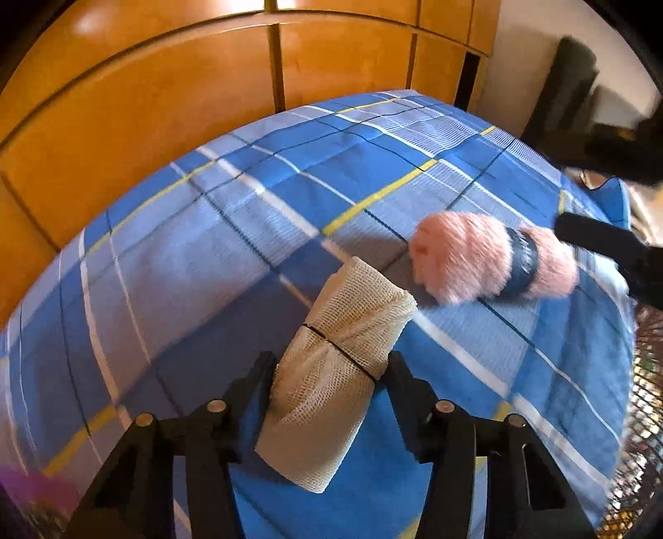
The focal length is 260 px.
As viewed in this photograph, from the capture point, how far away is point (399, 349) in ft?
0.42

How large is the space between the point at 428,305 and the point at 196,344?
0.14 meters

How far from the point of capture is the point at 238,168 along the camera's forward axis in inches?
8.37

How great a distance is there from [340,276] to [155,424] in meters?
0.10

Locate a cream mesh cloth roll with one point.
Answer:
[331, 373]

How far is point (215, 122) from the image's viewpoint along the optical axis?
0.854ft

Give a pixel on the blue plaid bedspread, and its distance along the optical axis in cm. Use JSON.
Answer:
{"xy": [186, 270], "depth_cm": 15.2}

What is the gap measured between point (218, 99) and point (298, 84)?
13.6 centimetres

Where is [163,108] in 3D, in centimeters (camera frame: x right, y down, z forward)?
(-19.5, -21.3, 19.2)

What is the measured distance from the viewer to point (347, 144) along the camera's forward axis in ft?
0.78

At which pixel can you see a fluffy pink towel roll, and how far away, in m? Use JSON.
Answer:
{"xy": [489, 261], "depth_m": 0.118}

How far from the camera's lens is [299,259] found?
6.23 inches

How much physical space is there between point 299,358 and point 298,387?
0.01m

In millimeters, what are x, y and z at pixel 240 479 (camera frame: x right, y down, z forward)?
(-43, 91, 92)

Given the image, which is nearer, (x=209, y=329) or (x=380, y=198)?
(x=209, y=329)

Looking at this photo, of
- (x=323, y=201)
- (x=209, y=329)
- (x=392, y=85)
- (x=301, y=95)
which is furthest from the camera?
(x=392, y=85)

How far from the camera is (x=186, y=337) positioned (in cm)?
12.9

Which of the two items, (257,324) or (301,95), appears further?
(301,95)

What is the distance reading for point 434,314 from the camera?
140 millimetres

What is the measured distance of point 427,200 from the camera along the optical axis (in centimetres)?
19.4
